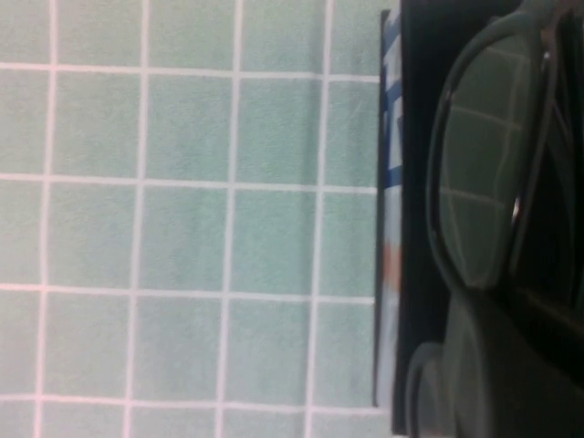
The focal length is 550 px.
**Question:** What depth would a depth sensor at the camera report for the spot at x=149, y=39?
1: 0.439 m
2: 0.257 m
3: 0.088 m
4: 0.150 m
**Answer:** 2: 0.257 m

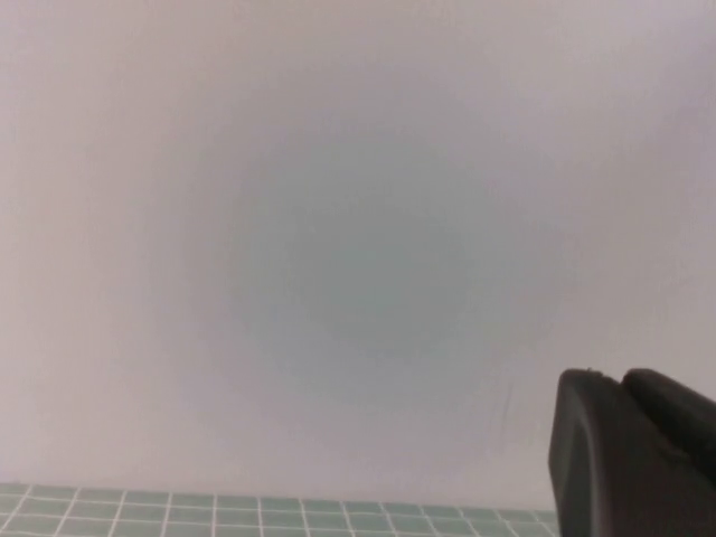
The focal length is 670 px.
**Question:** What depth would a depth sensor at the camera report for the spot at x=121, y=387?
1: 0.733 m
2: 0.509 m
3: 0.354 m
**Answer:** 1: 0.733 m

